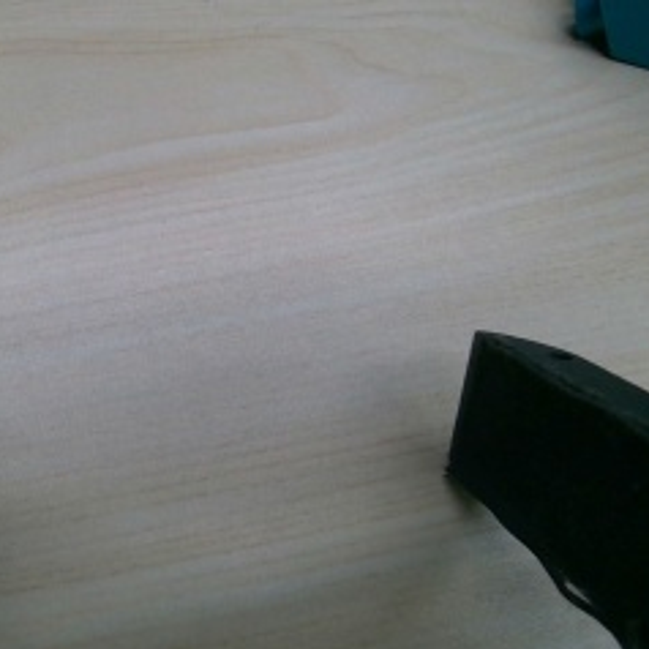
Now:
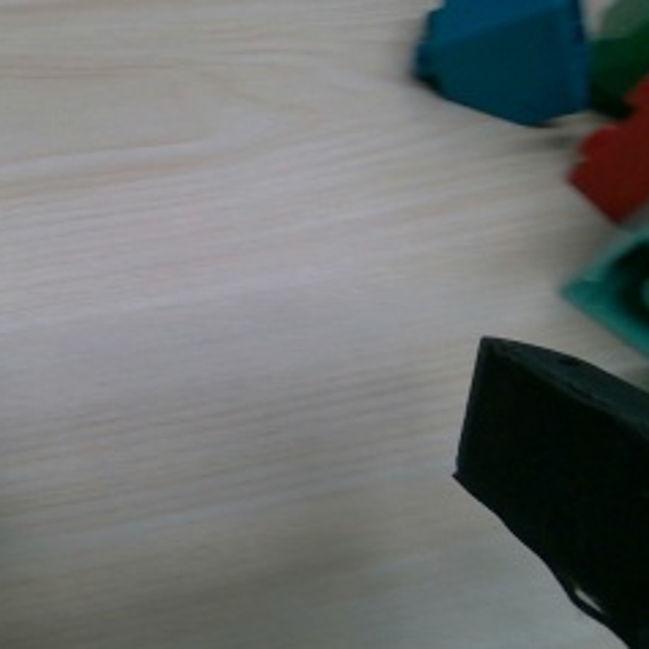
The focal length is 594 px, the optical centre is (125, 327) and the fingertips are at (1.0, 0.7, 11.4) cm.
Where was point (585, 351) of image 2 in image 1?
out of view
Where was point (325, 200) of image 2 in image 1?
[485, 182]
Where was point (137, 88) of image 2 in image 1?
[249, 61]
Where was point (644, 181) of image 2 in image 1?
out of view
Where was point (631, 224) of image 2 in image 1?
out of view
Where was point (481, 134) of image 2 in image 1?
out of view
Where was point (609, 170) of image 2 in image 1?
out of view
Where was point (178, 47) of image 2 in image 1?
[290, 14]
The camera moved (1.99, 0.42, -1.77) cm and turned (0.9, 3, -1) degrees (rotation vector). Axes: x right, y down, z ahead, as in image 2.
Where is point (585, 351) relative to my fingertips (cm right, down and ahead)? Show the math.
In image 1: out of view, so can't triangulate
Depth by eye ≈ 12.8 cm
Right of the camera = (x - centre x) · depth / focal length = (585 - 125) · 12.8 / 594 = 9.9 cm
Down from the camera = (y - centre y) · depth / focal length = (351 - 327) · 12.8 / 594 = 0.5 cm
Offset = (right, down, depth) - fingertips = (9.9, 0.5, 12.8) - (1.0, 0.7, 11.4) = (8.9, -0.2, 1.4) cm
Between the fingers? no
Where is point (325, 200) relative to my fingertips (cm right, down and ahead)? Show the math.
In image 1: (485, 182)
Lens distortion: small
Corrected for the turn = (485, 182) rotated by (-0.9, -3, 1) degrees = (445, 202)
Shift in x = 445 - 325 = 120 px
Pixels from centre = 445 - 125 = 320 px
Depth = (focal length · move right - pixels from centre · move ahead) / shift = (594 · 1.99 - 320 · (-1.77)) / 120 = (1182.06 - (-566.4)) / 120 = 1748.46 / 120 = 14.6 cm
Right of the camera = (x - centre x) · depth / focal length = (325 - 125) · 14.6 / 594 = 4.9 cm
Down from the camera = (y - centre y) · depth / focal length = (200 - 327) · 14.6 / 594 = -3.1 cm
Offset = (right, down, depth) - fingertips = (4.9, -3.1, 14.6) - (1.0, 0.7, 11.4) = (3.9, -3.8, 3.2) cm
Between the fingers? no
